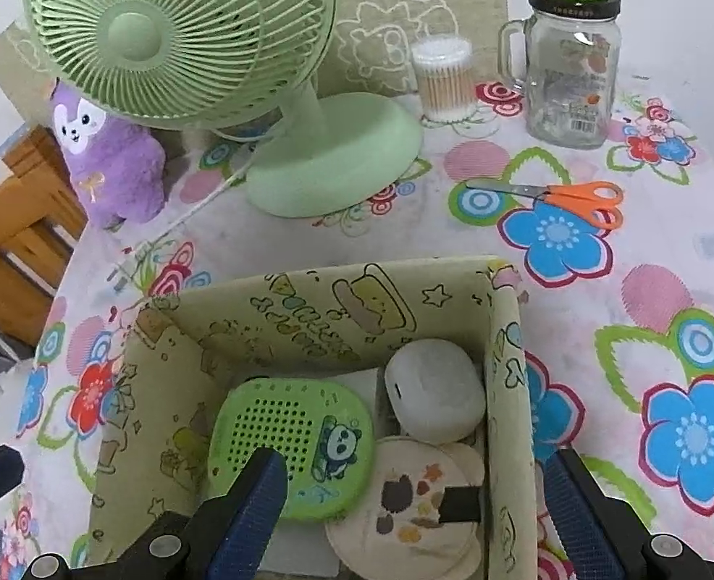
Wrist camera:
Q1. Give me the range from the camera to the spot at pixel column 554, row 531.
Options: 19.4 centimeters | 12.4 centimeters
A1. 19.4 centimeters

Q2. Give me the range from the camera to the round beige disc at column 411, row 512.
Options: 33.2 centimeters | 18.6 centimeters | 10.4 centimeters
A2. 18.6 centimeters

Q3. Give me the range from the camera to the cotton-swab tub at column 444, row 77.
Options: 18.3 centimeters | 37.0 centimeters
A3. 37.0 centimeters

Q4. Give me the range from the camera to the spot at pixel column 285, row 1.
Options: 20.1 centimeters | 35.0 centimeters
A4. 20.1 centimeters

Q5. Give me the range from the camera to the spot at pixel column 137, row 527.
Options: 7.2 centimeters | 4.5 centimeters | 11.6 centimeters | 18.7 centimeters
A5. 18.7 centimeters

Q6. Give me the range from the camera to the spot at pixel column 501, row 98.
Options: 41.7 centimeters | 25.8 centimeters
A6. 41.7 centimeters

